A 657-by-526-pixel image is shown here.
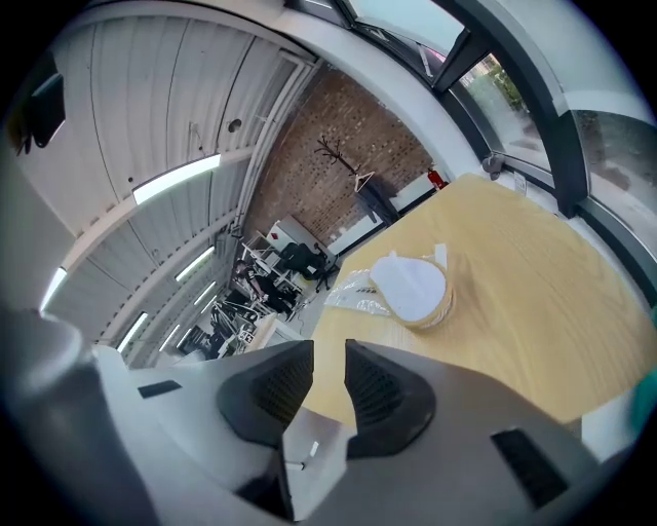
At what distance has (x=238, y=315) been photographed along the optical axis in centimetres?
116.0

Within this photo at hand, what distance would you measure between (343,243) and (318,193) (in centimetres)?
119.2

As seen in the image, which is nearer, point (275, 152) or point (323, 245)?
point (275, 152)

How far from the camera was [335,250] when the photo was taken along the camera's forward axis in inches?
142.36

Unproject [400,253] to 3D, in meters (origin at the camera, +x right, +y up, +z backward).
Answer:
(0.193, 0.033, -0.398)

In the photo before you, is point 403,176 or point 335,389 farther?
point 403,176

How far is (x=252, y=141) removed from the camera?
2301mm

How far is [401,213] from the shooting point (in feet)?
8.008

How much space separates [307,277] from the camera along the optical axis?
2717mm

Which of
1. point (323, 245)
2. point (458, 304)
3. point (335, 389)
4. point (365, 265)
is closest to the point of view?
point (458, 304)

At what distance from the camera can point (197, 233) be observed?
2996 mm

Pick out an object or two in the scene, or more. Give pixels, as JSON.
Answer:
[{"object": "crumpled clear plastic bag", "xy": [355, 293]}, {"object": "wooden table", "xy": [533, 308]}]

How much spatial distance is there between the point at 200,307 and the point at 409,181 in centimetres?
671.9

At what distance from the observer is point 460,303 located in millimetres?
176

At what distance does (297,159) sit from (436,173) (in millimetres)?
2274

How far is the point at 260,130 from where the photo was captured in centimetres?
222.8

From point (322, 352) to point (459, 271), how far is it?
34.4 cm

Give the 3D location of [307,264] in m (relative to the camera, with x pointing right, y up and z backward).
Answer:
(-0.364, 0.011, -2.528)
